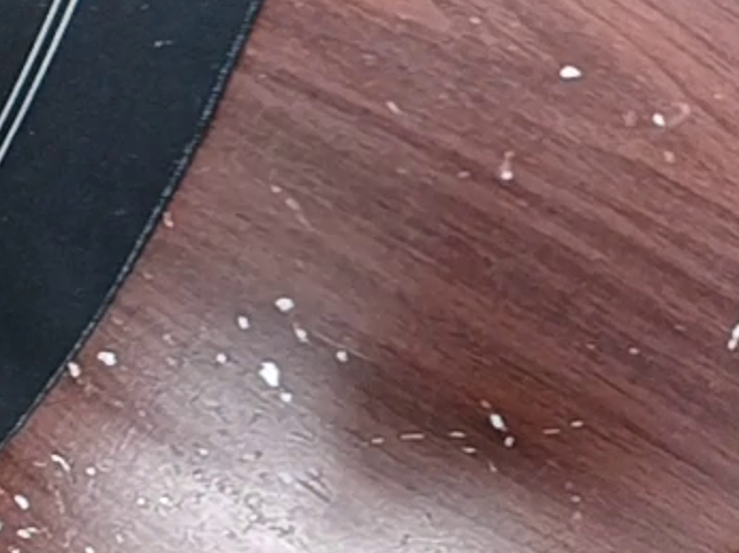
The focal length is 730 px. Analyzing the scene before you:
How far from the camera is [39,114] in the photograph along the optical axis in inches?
6.33

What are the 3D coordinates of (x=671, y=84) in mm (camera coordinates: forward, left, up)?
(142, -64, 41)

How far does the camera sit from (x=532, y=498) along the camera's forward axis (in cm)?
14.8

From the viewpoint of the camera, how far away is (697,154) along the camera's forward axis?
0.142 metres

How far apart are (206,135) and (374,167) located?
0.127 ft

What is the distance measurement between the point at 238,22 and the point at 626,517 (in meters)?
0.139

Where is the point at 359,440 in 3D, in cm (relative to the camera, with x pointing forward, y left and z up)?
(15.3, 0.2, -3.5)

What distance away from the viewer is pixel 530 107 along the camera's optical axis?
5.77 inches

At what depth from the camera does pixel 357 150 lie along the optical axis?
0.152m

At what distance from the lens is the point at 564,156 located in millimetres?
146

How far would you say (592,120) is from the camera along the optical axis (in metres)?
0.145

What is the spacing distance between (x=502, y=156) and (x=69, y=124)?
10.0cm

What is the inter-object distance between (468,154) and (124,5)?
8.8 cm

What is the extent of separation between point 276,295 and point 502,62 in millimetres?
69

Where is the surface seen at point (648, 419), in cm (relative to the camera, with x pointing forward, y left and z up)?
(14.4, -5.9, -3.1)

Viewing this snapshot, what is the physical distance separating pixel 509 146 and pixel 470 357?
4.5 centimetres

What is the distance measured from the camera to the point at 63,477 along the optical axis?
0.164 m

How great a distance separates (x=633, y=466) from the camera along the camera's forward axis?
145 millimetres
